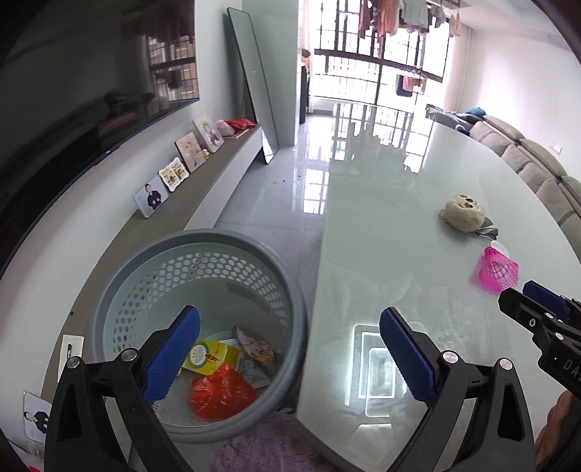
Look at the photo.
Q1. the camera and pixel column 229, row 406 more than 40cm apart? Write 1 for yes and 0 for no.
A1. 0

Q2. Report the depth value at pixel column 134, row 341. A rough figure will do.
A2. 24cm

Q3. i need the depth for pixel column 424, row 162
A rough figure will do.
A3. 44cm

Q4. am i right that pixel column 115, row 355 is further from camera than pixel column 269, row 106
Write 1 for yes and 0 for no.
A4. 0

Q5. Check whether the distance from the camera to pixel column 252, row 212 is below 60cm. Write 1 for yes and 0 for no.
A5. 0

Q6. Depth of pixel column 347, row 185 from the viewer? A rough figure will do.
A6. 34cm

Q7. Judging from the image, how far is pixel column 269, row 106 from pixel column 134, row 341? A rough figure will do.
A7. 220cm

